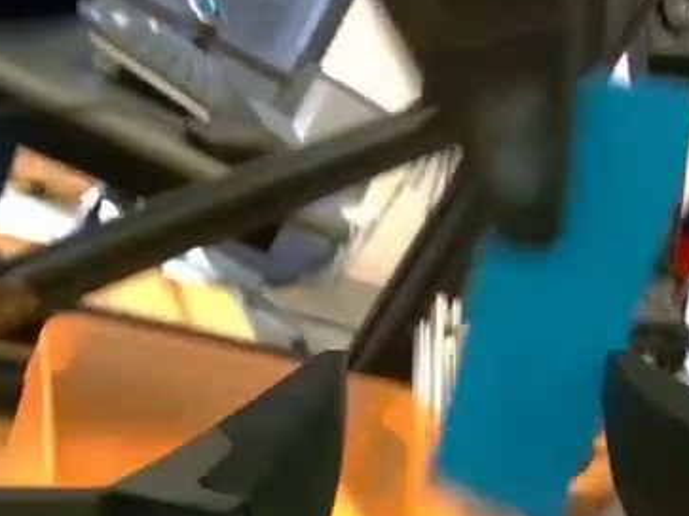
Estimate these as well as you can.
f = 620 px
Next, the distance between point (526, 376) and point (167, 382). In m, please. 0.183
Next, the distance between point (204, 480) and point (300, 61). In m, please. 3.122
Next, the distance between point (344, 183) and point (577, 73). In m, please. 0.168
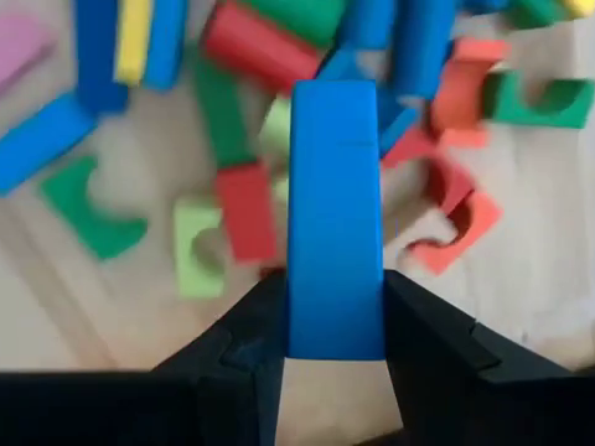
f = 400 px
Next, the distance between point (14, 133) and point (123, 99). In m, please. 0.067
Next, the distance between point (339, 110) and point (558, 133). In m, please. 0.241
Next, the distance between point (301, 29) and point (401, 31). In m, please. 0.058
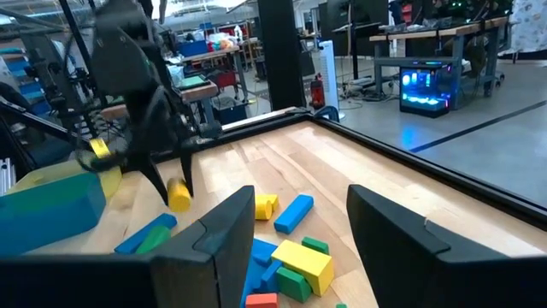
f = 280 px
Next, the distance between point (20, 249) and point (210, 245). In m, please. 0.569
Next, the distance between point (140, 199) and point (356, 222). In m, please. 0.546
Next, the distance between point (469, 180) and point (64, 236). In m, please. 0.642
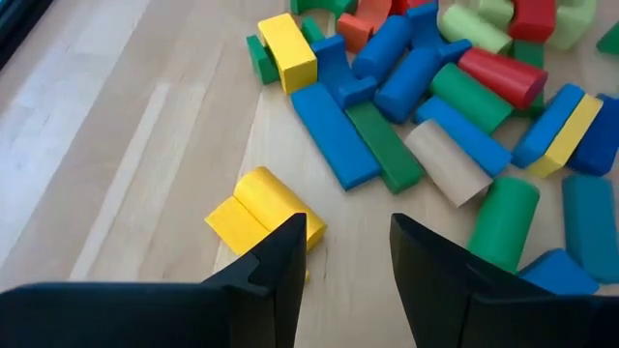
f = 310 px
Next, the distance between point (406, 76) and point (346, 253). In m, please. 0.143
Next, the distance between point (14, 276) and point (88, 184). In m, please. 0.073
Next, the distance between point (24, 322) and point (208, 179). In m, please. 0.206
